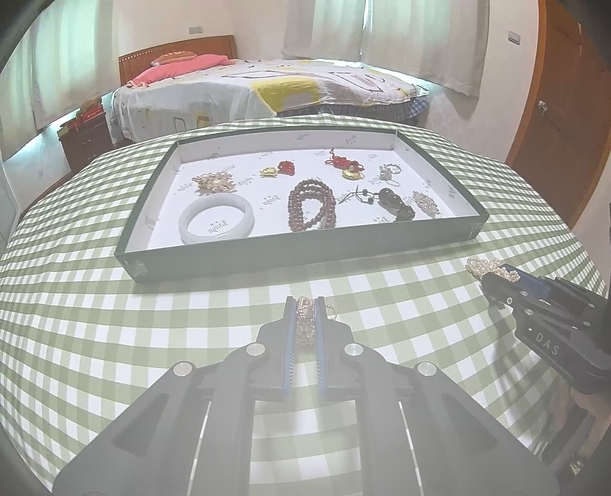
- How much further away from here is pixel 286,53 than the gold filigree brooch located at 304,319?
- 150.8 centimeters farther.
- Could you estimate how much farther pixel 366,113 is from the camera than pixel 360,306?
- by 66.9 centimeters
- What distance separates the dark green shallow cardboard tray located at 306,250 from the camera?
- About 16.3 centimeters from the camera.
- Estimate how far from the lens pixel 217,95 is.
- About 49.5 centimeters.
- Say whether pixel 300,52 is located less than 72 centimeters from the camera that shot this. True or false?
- False.
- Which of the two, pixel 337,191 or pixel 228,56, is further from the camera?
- Pixel 228,56 is further away.
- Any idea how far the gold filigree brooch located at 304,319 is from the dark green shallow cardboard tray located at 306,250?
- Somewhere around 5.3 centimeters.
